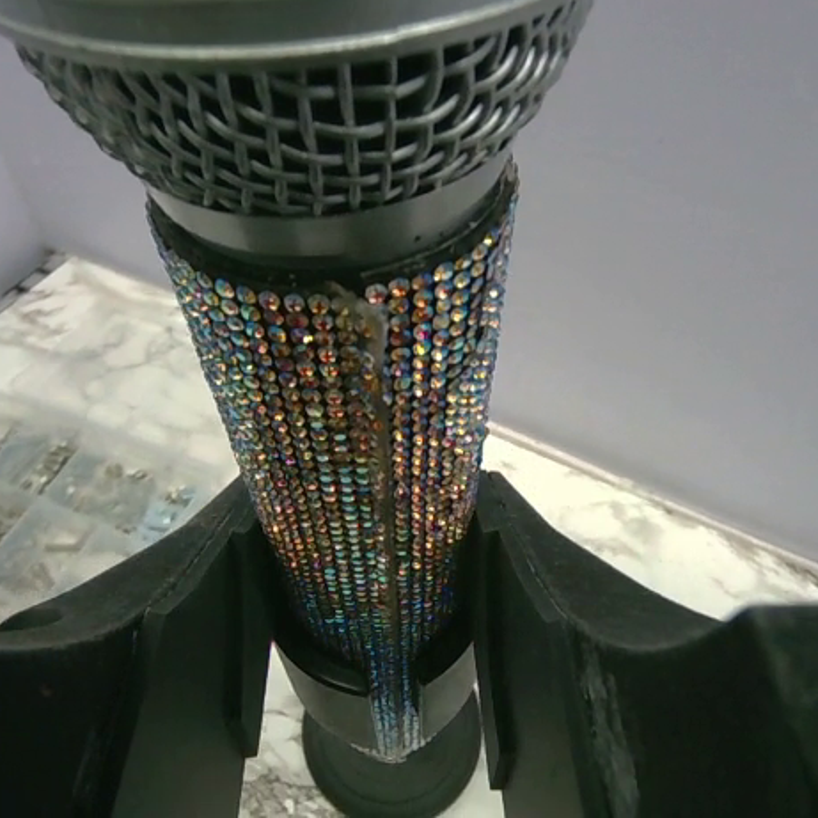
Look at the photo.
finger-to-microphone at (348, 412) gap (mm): 72
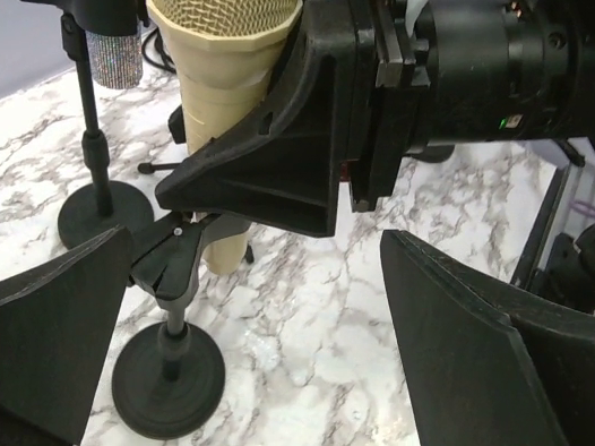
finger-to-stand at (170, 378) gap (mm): 338
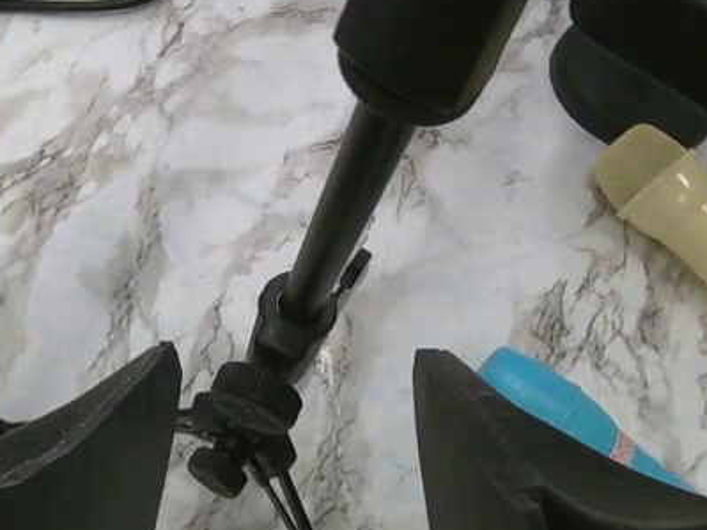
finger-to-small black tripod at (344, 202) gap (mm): 39
